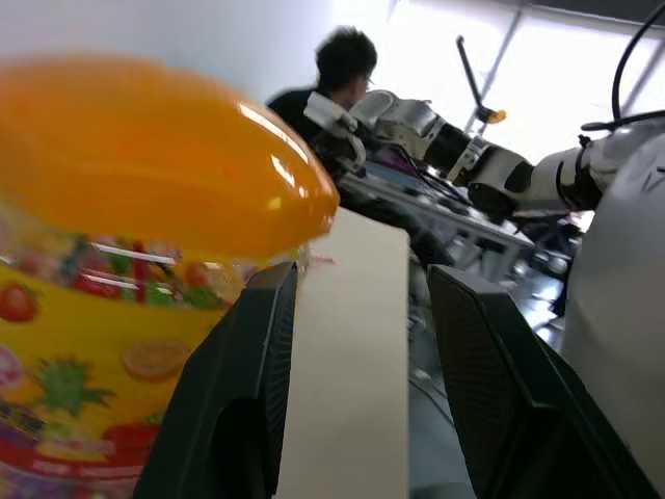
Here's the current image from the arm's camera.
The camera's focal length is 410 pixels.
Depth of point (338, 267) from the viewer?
0.570 m

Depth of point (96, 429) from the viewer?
0.131 m

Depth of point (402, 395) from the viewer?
0.400 m

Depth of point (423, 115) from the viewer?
0.464 m

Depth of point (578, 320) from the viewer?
0.356 m

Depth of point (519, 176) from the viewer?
0.445 m

